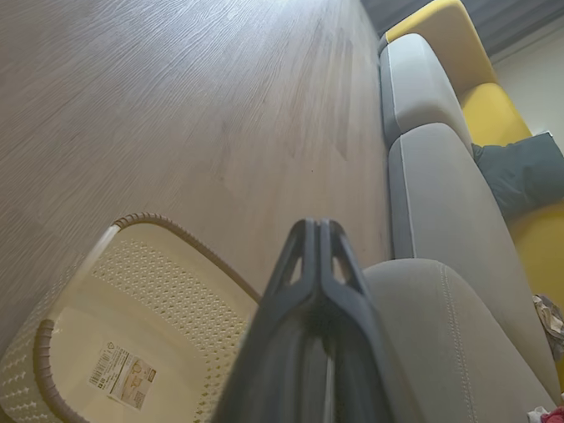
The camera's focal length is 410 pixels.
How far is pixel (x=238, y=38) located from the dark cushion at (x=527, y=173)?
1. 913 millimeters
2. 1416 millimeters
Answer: 2
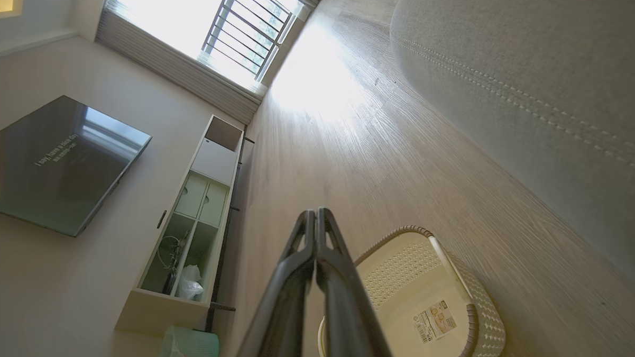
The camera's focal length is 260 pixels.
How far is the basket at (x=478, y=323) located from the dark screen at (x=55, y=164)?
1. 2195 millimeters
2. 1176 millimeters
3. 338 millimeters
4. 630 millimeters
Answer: 1
